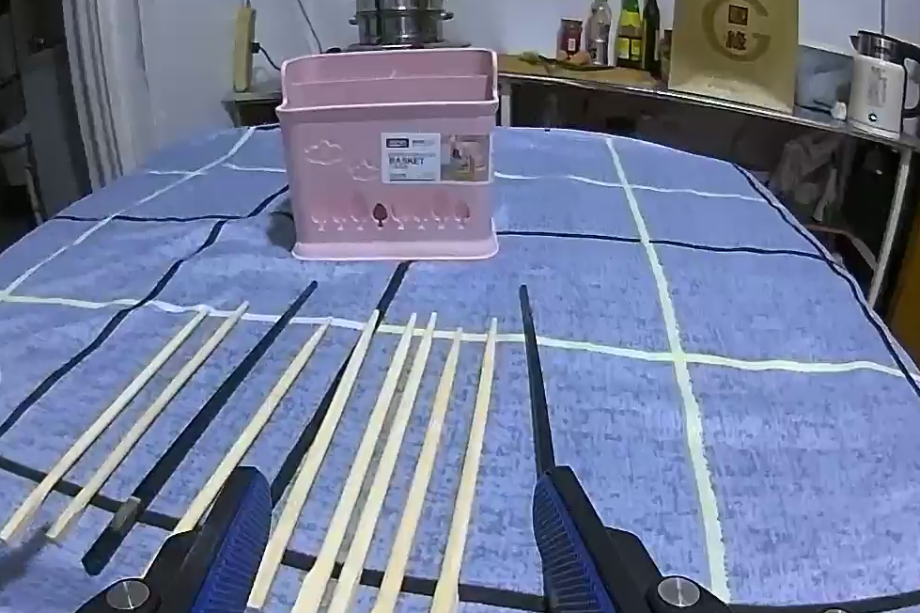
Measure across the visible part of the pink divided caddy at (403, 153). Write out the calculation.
Actual span ~ 13.6 cm
Endpoints: (285, 153), (491, 153)
Apparent span = 491 - 285 = 206 px
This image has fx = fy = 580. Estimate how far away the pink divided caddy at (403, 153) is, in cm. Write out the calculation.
Distance from the camera = focal length * actual span / apparent span = 580 * 13.6 / 206 = 38.3 cm
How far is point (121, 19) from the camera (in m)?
1.090
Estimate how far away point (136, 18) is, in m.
1.101
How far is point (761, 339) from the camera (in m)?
0.285
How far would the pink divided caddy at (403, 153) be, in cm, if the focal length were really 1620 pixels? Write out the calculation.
Distance from the camera = focal length * actual span / apparent span = 1620 * 13.6 / 206 = 107.0 cm
